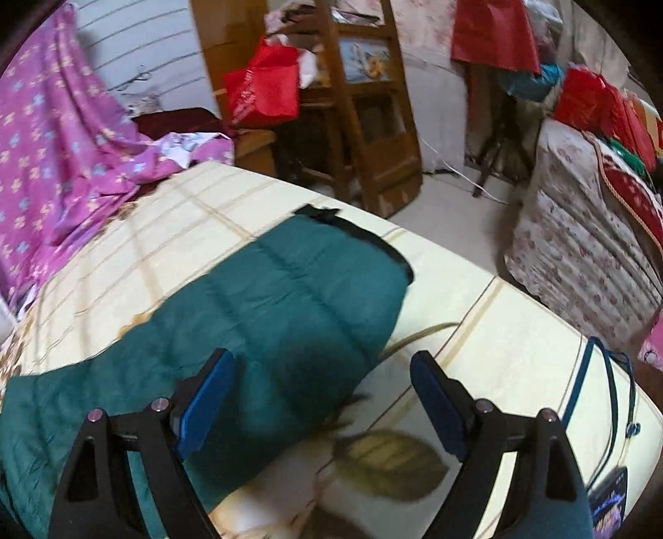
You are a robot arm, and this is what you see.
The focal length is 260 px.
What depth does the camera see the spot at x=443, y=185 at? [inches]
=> 43.5 inches
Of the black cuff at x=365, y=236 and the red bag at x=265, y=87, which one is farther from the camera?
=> the red bag
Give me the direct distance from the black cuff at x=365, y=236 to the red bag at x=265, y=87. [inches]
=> 29.0 inches
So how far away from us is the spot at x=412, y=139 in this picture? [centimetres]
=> 85.0 centimetres
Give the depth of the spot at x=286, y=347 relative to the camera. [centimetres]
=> 12.5 centimetres
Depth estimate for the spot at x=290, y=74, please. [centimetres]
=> 58.3 centimetres
